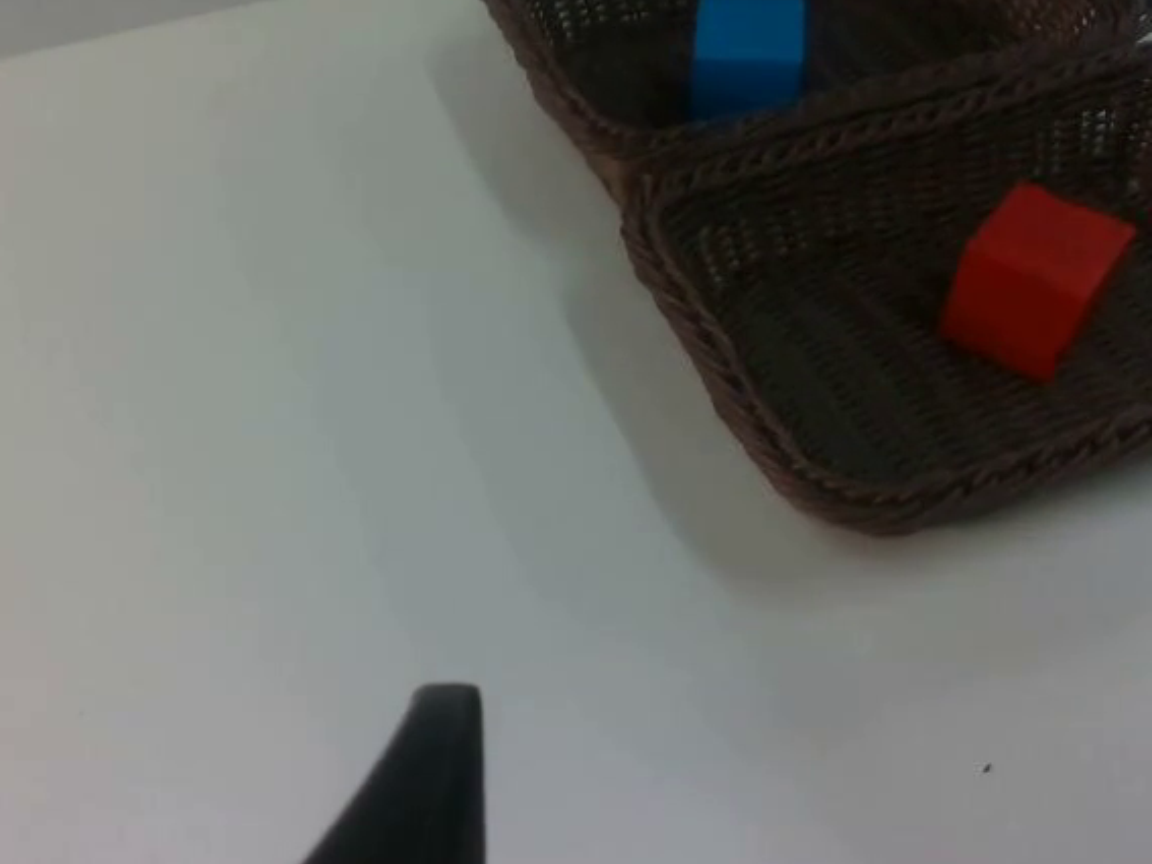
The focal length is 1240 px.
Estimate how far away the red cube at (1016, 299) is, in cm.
47.5
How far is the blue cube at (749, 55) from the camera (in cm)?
55.2
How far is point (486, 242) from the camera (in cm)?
59.5
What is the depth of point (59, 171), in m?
0.645
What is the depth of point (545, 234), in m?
0.598
